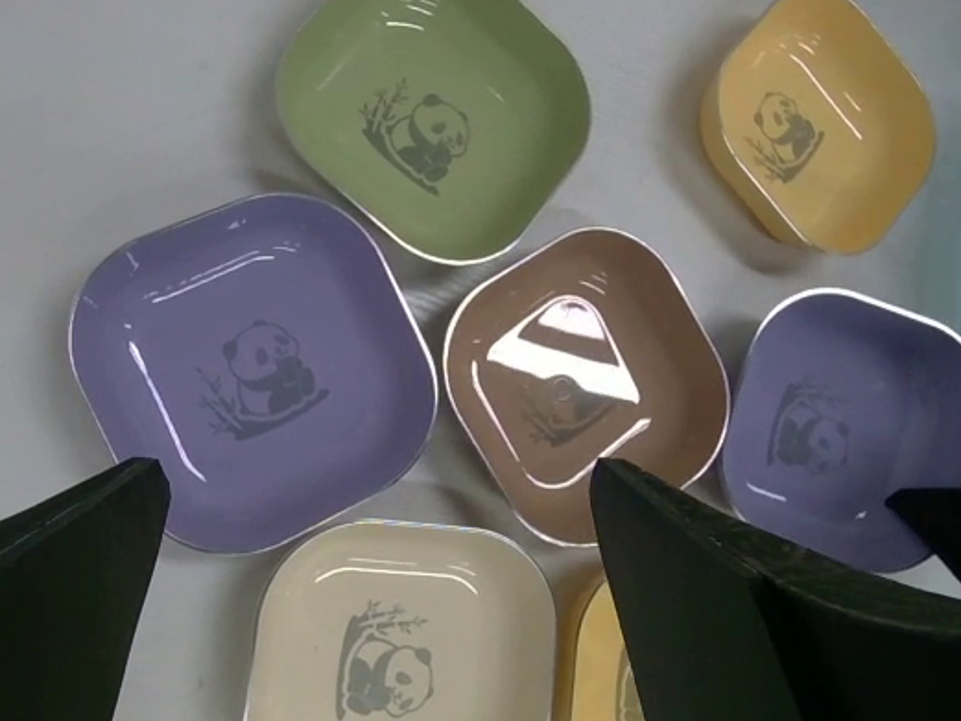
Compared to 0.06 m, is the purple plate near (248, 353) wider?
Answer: Yes.
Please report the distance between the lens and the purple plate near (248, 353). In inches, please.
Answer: Around 13.5 in.
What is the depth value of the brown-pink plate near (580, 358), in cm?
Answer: Around 39.4 cm.
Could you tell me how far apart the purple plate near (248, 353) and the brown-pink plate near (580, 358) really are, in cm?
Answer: Around 17.8 cm.
